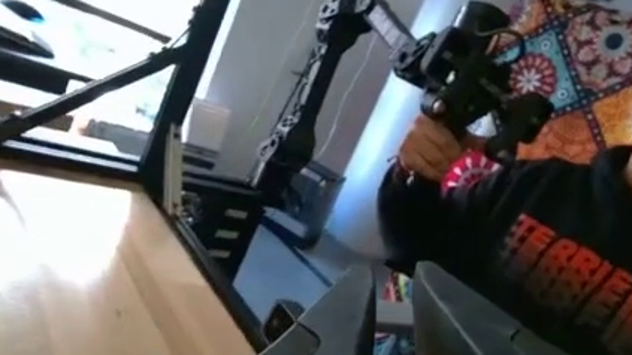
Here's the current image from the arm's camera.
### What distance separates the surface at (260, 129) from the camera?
3.95 metres.

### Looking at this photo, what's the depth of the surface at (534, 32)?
1.79 metres.

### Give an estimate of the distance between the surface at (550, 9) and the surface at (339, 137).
2.20 metres.

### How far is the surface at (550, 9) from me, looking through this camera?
1.78 metres.

